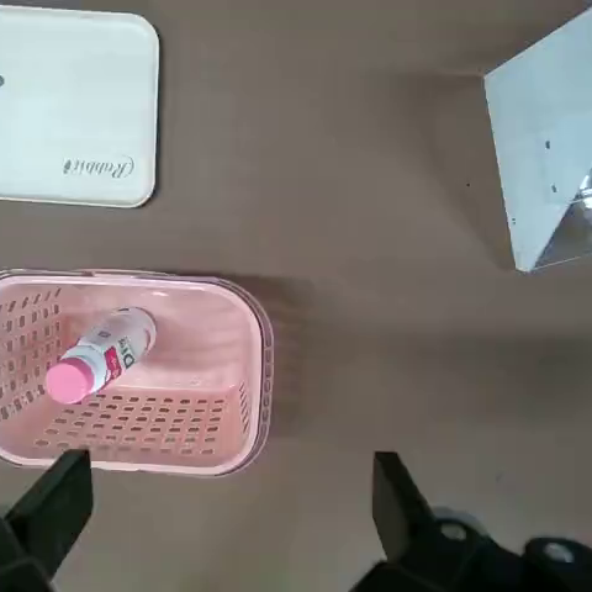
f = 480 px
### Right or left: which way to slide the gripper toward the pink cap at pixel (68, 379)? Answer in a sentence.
With respect to the fingers, the pink cap at pixel (68, 379) is located on the left.

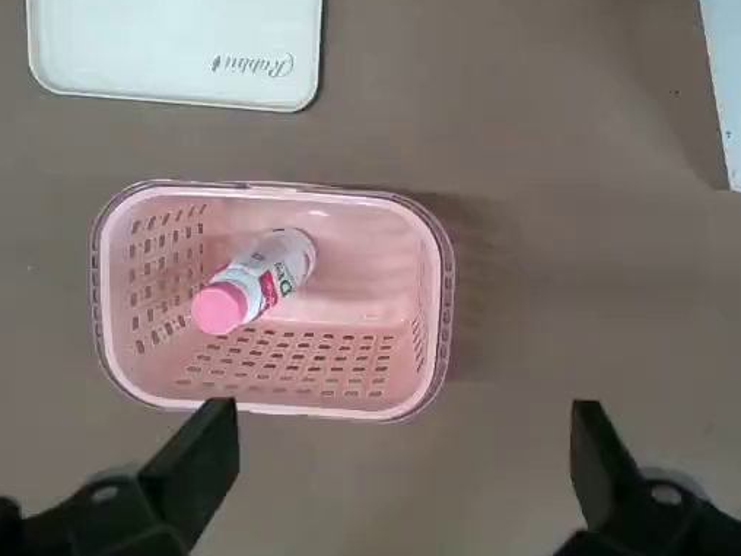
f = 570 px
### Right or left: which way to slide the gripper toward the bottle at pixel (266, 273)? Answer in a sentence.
With respect to the fingers, the bottle at pixel (266, 273) is located on the left.

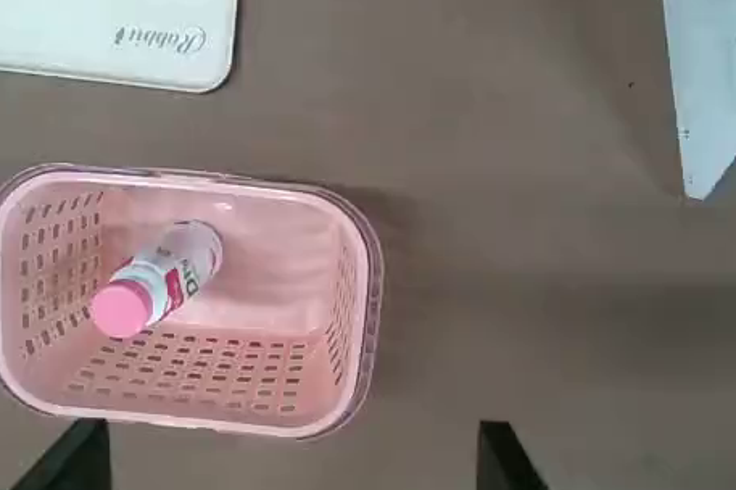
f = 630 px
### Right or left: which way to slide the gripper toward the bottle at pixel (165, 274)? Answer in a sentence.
With respect to the fingers, the bottle at pixel (165, 274) is located on the left.

